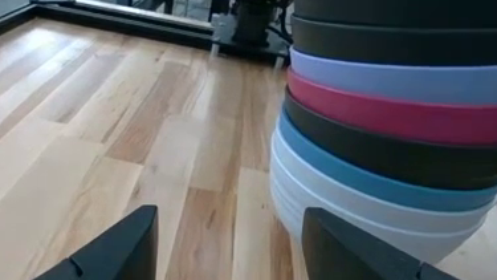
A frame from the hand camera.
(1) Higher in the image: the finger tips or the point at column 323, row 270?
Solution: the finger tips
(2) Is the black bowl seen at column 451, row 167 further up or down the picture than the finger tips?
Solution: up
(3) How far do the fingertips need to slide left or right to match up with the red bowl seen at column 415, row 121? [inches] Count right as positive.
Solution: 3.9
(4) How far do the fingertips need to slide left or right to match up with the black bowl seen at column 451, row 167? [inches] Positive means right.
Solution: 4.7
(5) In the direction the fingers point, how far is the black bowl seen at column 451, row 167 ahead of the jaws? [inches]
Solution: 4.3
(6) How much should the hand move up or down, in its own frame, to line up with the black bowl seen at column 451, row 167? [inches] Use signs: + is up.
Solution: -1.0
